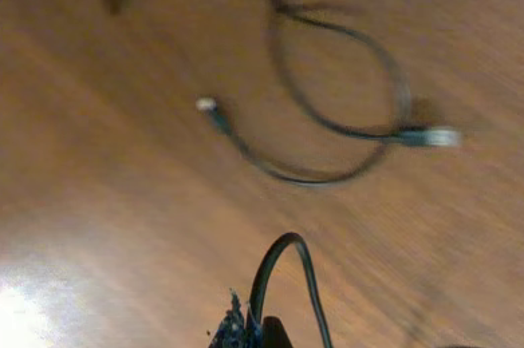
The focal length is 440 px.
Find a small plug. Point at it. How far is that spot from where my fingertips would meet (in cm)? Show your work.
Where the fingertips would meet: at (257, 339), depth ≈ 9.5 cm
Small plug: at (418, 137), depth ≈ 28.4 cm
Ahead = object depth − fingertip depth = 28.4 − 9.5 = 18.9 cm
Right of the fingertips ≈ 10.4 cm
Down from the fingertips ≈ -6.6 cm
Total distance = √(ahead² + right² + down²) = √(18.9² + 10.4² + (-6.6)²) = 22.6 cm
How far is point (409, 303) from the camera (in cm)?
27.9
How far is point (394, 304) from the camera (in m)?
0.280
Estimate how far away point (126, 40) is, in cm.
31.9
